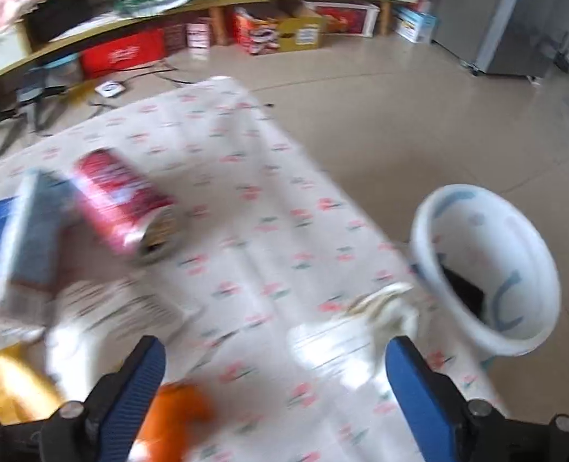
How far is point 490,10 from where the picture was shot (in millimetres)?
979

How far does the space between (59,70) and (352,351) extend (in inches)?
44.38

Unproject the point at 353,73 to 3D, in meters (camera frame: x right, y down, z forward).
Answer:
(0.233, -0.533, 1.023)

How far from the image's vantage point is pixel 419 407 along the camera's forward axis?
6.9cm

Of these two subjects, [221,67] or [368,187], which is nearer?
[368,187]

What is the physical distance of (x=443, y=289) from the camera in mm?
241

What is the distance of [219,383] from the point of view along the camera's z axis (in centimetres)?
18.1

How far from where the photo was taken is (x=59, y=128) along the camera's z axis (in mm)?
758

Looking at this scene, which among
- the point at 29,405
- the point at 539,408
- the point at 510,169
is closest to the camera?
the point at 29,405

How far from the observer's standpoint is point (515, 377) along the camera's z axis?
0.504 metres

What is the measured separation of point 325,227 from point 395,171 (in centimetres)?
57.5

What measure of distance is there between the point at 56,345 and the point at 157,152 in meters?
0.185

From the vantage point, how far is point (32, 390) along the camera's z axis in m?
0.146

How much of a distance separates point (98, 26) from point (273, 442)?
106.9 centimetres

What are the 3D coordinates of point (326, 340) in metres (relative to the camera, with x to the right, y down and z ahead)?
(0.020, 0.051, 0.150)

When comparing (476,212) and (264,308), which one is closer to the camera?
(264,308)

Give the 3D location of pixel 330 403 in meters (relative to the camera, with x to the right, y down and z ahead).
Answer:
(0.028, 0.103, 0.180)

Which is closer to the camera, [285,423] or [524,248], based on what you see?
[285,423]

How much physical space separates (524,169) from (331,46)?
0.819 meters

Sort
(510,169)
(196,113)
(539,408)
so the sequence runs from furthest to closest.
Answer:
1. (510,169)
2. (539,408)
3. (196,113)

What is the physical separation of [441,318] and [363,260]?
75mm

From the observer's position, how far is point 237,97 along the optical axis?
34.5 centimetres

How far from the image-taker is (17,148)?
2.314 feet
